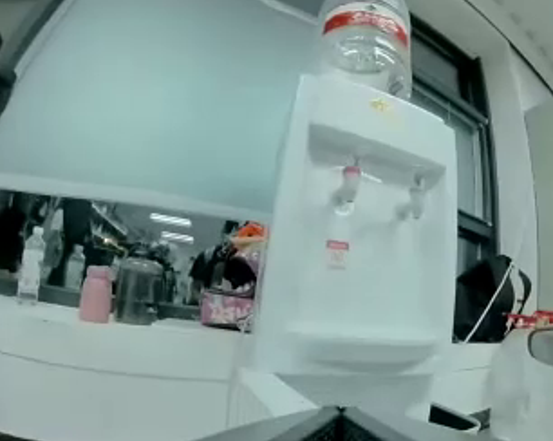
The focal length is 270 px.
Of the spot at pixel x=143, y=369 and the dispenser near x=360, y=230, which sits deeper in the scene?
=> the spot at pixel x=143, y=369
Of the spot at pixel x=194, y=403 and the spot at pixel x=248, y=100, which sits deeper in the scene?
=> the spot at pixel x=248, y=100
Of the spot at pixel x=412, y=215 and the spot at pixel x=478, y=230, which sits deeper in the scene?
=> the spot at pixel x=478, y=230
